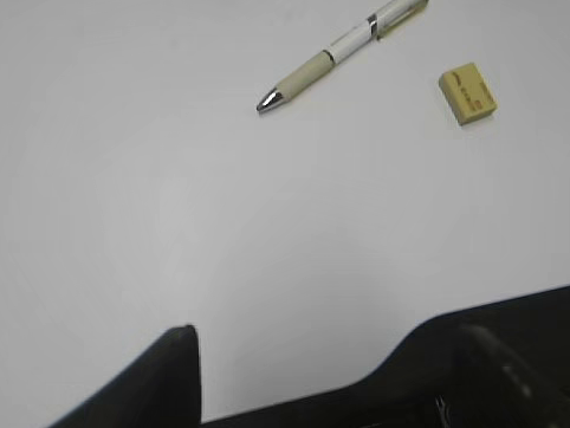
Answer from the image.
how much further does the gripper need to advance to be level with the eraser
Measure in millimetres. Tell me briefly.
Roughly 245 millimetres.
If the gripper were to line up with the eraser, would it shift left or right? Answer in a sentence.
That's right.
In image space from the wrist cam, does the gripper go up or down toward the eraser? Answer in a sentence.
Go up to aim at the eraser.
